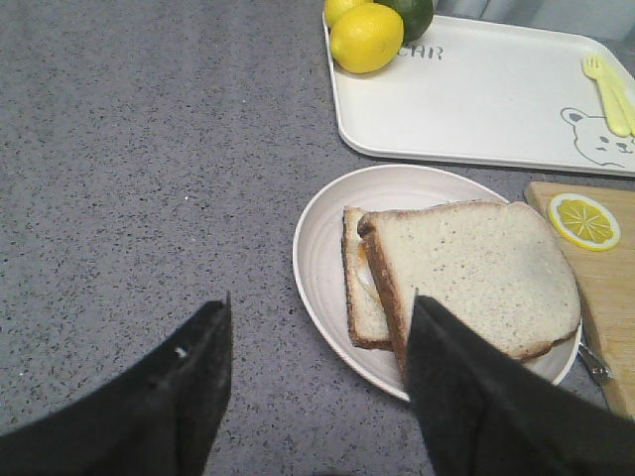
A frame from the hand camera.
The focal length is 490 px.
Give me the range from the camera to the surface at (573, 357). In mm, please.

Looking through the camera, the surface at (573, 357) is about 311 millimeters away.

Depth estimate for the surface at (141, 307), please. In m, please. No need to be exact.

The camera sees the surface at (141, 307) at a depth of 0.30 meters.

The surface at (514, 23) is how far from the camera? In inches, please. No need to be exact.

Seen from the camera, the surface at (514, 23) lies at a depth of 27 inches.

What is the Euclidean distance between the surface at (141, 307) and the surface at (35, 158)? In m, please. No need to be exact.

Measured point to point, the surface at (141, 307) and the surface at (35, 158) are 0.16 meters apart.

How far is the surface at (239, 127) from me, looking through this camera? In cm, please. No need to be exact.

Looking through the camera, the surface at (239, 127) is about 43 centimeters away.

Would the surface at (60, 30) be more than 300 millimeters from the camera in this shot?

Yes

